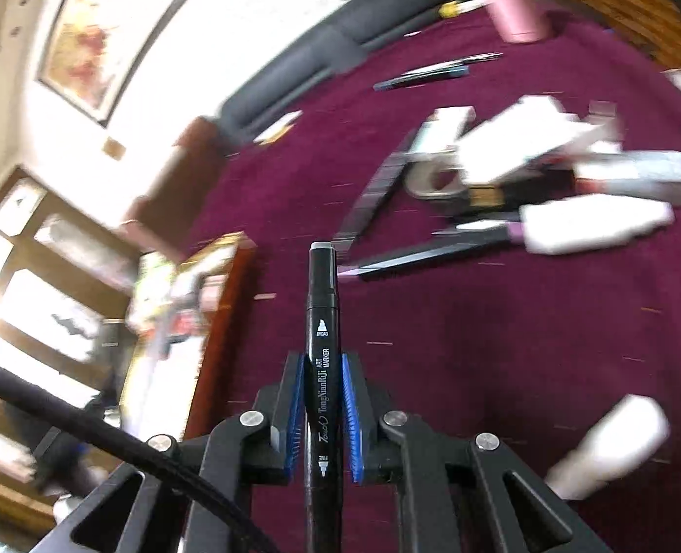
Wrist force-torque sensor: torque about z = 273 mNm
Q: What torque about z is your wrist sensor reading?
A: 273 mNm
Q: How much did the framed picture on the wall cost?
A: Can't tell from the photo.
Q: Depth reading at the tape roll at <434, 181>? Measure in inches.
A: It's about 9.7 inches away.
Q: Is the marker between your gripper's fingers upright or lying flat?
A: It looks upright in the view, held between the two fingers.
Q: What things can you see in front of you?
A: Markers and pens, a roll of tape, a purple cloth, a framed picture, and a gripper.
